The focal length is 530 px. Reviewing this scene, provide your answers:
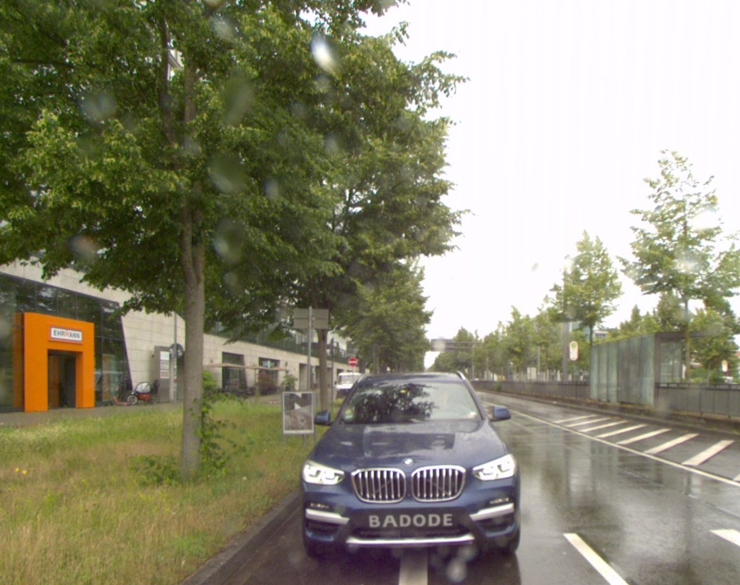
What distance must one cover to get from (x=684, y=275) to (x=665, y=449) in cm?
721

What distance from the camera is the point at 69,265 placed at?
716 cm

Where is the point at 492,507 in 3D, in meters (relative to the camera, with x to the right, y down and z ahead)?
(0.94, 1.62, 3.74)

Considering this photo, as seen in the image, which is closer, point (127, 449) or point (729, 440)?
point (127, 449)

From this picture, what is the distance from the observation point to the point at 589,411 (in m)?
22.2

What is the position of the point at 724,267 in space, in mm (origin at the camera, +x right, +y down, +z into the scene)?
(10622, -775, 15129)

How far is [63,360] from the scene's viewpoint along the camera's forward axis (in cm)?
2614

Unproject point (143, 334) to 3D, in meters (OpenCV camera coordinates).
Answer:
(-12.72, 2.64, 32.19)

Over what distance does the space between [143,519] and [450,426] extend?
11.1 ft

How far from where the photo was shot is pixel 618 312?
84.6 ft

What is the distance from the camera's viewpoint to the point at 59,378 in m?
25.9

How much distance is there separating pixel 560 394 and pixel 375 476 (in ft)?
93.4

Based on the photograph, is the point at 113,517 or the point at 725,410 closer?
the point at 113,517

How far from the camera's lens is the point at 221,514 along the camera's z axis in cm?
573

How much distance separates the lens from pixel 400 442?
190 inches

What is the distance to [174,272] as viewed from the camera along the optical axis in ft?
24.1

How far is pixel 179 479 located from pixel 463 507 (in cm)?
445

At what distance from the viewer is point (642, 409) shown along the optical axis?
18.1 meters

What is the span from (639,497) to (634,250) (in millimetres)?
12256

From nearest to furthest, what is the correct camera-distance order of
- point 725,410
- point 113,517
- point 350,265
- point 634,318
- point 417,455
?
1. point 417,455
2. point 113,517
3. point 725,410
4. point 350,265
5. point 634,318

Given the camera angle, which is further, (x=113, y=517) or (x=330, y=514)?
(x=113, y=517)

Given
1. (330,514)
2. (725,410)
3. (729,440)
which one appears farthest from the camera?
(725,410)

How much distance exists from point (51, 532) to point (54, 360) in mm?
24238
